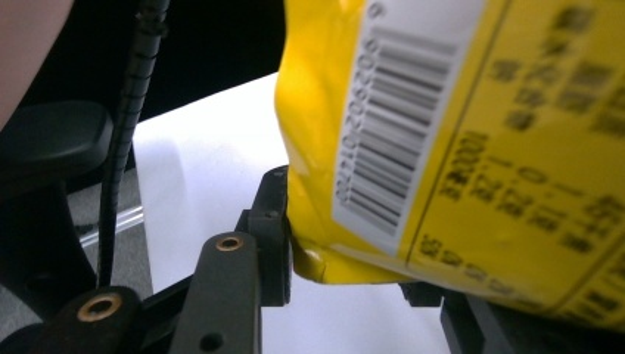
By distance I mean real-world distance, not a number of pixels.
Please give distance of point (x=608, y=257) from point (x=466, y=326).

0.039 metres.

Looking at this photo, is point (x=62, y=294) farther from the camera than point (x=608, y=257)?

Yep.

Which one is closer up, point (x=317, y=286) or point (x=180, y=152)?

Point (x=317, y=286).

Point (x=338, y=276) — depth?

0.079 metres.

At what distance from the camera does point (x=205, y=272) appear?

0.064 metres.

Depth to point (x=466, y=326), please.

0.073 metres.

